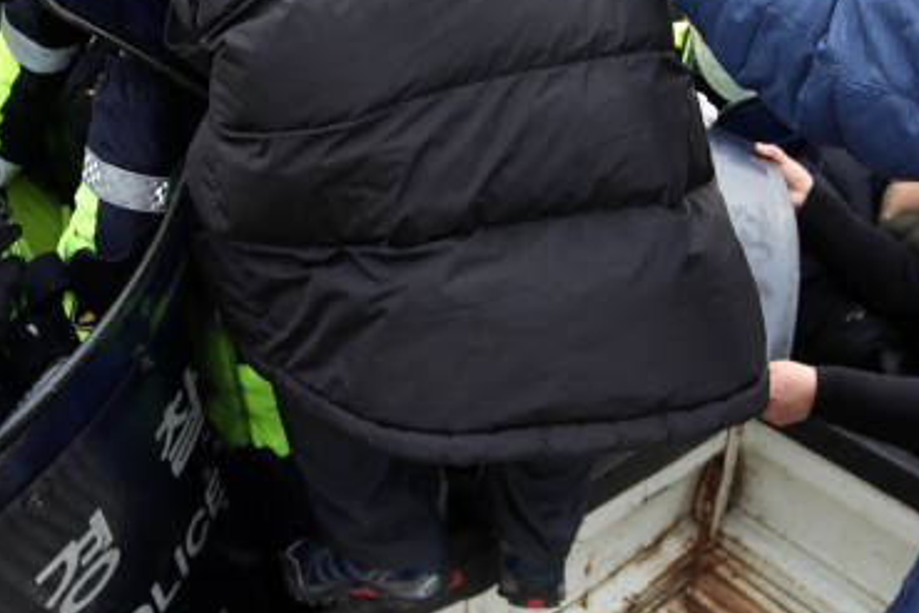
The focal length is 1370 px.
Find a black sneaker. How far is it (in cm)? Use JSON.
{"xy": [357, 581], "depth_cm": 148.9}
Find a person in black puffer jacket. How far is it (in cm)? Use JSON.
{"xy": [364, 26], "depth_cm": 108.1}
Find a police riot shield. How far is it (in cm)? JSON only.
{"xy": [83, 551], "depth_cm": 125.2}
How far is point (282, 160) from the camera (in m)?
1.118
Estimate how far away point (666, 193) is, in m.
1.188
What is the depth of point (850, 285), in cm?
191.9
